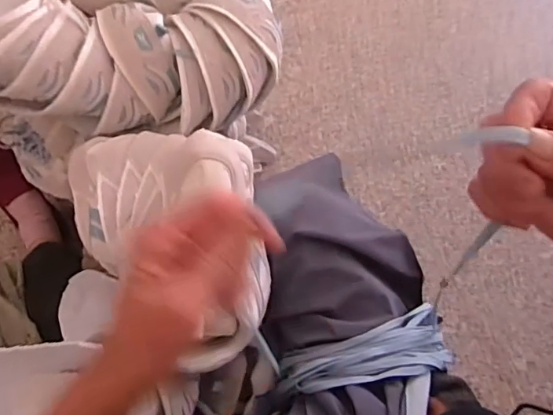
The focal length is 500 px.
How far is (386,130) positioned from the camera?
1138 mm

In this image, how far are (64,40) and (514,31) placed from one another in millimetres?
1090

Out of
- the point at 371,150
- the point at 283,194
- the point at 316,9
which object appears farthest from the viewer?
the point at 316,9

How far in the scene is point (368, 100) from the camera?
1177mm

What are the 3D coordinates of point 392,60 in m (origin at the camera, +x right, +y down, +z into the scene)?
(0.281, -0.357, 1.216)

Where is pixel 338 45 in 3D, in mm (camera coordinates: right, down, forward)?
(152, -400, 1236)

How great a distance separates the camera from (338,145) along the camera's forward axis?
113.7 cm

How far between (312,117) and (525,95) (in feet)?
3.031

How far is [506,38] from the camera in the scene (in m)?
1.250

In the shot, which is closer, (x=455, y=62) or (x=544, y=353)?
(x=544, y=353)

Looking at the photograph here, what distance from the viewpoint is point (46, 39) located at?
2.061ft

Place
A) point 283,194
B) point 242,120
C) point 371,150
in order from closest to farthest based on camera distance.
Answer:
point 283,194 < point 242,120 < point 371,150

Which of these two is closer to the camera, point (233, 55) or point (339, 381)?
point (339, 381)

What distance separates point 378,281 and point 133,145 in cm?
34.7

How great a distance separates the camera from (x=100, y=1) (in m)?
0.699

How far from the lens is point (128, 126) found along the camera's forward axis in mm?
698

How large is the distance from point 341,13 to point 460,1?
31.6cm

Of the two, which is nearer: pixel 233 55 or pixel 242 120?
pixel 233 55

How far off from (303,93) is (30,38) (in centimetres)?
67.9

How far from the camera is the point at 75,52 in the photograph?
2.123 ft

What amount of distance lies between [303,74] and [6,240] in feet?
2.487

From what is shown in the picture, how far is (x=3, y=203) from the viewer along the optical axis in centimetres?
95.1

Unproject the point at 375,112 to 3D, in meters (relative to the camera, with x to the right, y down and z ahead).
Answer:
(0.228, -0.221, 1.160)
